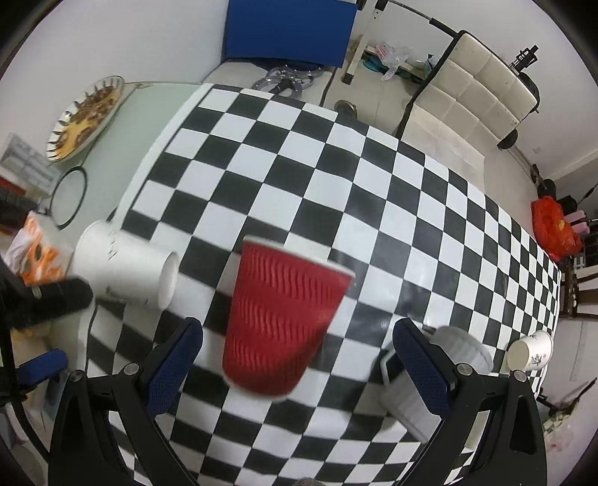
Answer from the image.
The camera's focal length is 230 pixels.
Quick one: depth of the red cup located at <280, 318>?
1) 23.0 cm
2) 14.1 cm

2

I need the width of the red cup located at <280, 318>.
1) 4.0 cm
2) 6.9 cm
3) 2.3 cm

2

